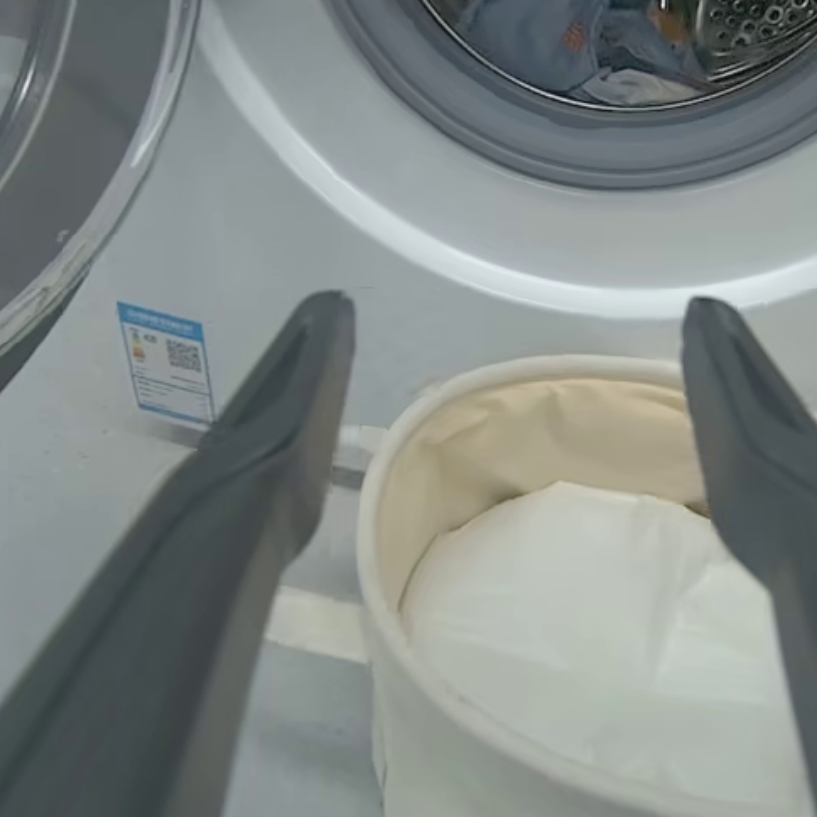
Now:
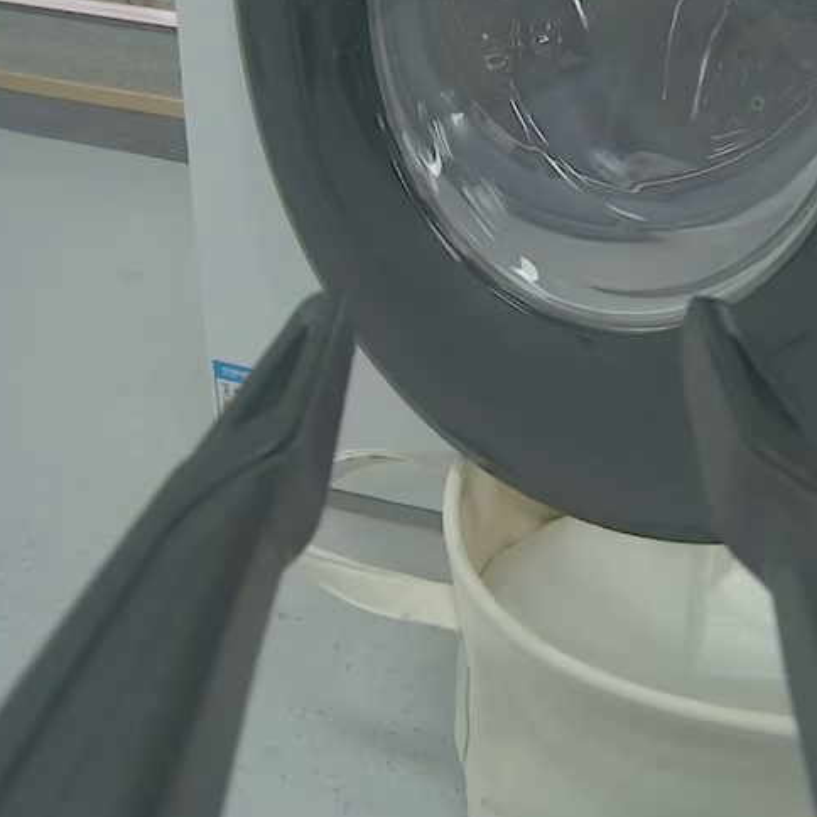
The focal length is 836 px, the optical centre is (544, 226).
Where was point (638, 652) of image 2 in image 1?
[592, 667]
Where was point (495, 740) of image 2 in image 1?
[408, 789]
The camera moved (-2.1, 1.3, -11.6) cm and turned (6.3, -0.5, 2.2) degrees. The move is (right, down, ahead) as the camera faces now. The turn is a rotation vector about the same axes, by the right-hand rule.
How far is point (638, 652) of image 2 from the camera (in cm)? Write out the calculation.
Match in image 1: (592, 667)
Lens distortion: small
With the camera's turn undone = (592, 667) rotated by (-6.3, 0.5, -2.2) degrees = (623, 790)
Shift in y = 790 − 652 = 138 px
Pixels from centre = 790 − 226 = 564 px
Depth = (focal length × move down − pixels from centre × move ahead) ÷ shift = (836 × 1.3 − 564 × (-11.6)) ÷ 138 = (1086.8 − (-6542.4)) ÷ 138 = 7629.2 ÷ 138 = 55.3 cm
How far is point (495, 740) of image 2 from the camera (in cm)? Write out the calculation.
Match in image 1: (408, 789)
Lens distortion: too large to triangulate
Depth by eye ≈ 46.9 cm
